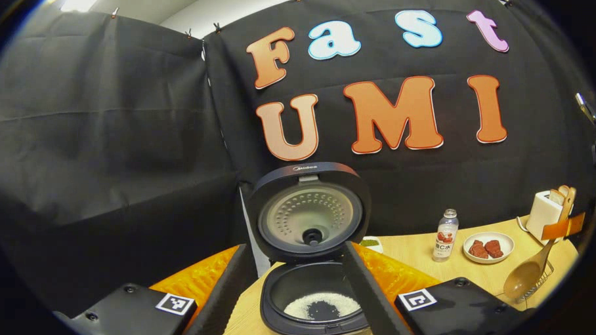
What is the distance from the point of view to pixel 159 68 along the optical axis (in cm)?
75.1

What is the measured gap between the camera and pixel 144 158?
622mm

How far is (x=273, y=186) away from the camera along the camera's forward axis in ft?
1.098

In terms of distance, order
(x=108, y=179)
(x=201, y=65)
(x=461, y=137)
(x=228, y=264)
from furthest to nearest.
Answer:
(x=201, y=65) → (x=461, y=137) → (x=108, y=179) → (x=228, y=264)

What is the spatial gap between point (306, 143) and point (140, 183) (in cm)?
68.1

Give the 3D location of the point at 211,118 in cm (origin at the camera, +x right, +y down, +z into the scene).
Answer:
(-45.9, -29.6, 102.2)

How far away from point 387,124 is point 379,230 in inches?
19.03

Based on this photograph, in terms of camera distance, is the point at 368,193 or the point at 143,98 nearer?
the point at 368,193

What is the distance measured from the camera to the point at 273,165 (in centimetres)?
104.1

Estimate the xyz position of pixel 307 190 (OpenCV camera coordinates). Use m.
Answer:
(0.016, 0.044, 0.350)

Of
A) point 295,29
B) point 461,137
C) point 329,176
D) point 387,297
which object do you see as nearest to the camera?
point 387,297

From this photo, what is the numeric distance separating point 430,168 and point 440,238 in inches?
12.45

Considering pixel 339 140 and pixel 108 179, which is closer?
pixel 108 179

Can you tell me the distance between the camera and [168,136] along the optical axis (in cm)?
74.8

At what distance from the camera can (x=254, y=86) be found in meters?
0.965

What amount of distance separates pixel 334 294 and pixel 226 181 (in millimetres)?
799

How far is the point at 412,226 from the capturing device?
732 millimetres

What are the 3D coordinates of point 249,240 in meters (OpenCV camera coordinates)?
(-0.288, 0.506, 1.184)

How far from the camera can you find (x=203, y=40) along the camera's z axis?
3.562ft

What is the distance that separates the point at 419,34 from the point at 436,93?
293 mm

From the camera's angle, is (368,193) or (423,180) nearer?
(368,193)

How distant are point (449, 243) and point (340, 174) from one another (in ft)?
1.489

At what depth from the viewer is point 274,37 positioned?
34.36 inches
